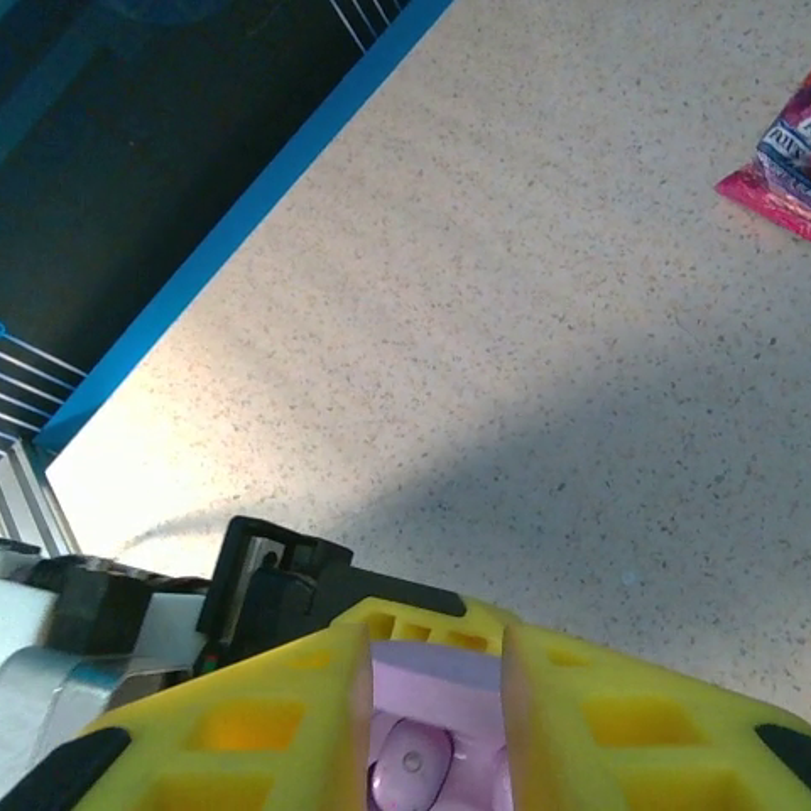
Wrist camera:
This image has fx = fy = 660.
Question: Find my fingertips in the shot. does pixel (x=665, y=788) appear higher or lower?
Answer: Lower

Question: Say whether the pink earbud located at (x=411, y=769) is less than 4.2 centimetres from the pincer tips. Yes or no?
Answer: No

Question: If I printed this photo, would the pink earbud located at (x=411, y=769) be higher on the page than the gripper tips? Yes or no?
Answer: No

